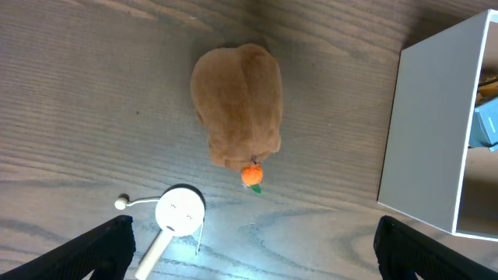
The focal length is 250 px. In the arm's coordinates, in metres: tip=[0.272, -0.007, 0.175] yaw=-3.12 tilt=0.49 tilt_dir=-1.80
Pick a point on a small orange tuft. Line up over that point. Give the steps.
Small orange tuft: at (251, 171)
Going straight down, the gripper lands at: (227, 172)
Offset right in the picture ~ 0.020 m
Offset up in the picture ~ 0.007 m
Picture right, in the arm's axes = (cos(yaw), sin(yaw)) = (cos(-3.12), sin(-3.12)) = (-1.000, -0.022)
Picture up, in the arm's axes = (-sin(yaw), cos(yaw)) = (0.022, -1.000)
Move = offset right * picture right + offset up * picture up = 0.020 * (-1.000, -0.022) + 0.007 * (0.022, -1.000) = (-0.020, -0.007) m
Goal = tip + move = (0.272, -0.007) + (-0.020, -0.007) = (0.252, -0.014) m
Length of the move = sqrt((-0.020)**2 + (-0.007)**2) = 0.021 m
Lined up before moving (within 0.02 m)? 0.021 >= 0.02, so no
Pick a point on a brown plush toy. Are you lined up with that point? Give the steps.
Brown plush toy: at (236, 82)
Going straight down, the gripper lands at: (227, 172)
Offset right in the picture ~ 0.002 m
Offset up in the picture ~ 0.079 m
Picture right, in the arm's axes = (cos(yaw), sin(yaw)) = (cos(-3.12), sin(-3.12)) = (-1.000, -0.022)
Picture up, in the arm's axes = (-sin(yaw), cos(yaw)) = (0.022, -1.000)
Move = offset right * picture right + offset up * picture up = 0.002 * (-1.000, -0.022) + 0.079 * (0.022, -1.000) = (0.000, -0.079) m
Goal = tip + move = (0.272, -0.007) + (0.000, -0.079) = (0.272, -0.086) m
Length of the move = sqrt(0.000**2 + (-0.079)**2) = 0.079 m
Lined up (within 0.02 m)? 0.079 >= 0.02, so no
